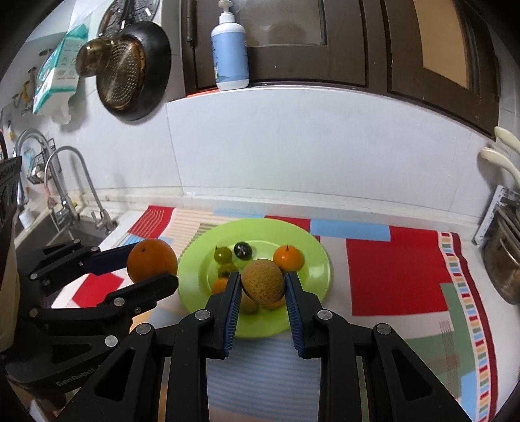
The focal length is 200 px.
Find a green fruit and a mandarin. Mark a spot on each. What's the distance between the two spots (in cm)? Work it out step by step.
Green fruit: pixel (223, 254), depth ~ 28.9 cm
Mandarin: pixel (288, 257), depth ~ 26.7 cm
Gap across the image ~ 9.4 cm
Depth gap = 28.9 - 26.7 = 2.2 cm
Distance = sqrt(gap across the image**2 + depth gap**2) = sqrt(9.4**2 + 2.2**2) = 9.7 cm
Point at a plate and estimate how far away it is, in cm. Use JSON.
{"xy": [320, 256], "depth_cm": 28.3}
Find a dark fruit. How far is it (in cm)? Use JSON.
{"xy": [242, 250], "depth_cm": 29.5}
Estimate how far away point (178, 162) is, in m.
0.375
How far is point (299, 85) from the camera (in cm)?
29.5
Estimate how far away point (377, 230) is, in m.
0.331
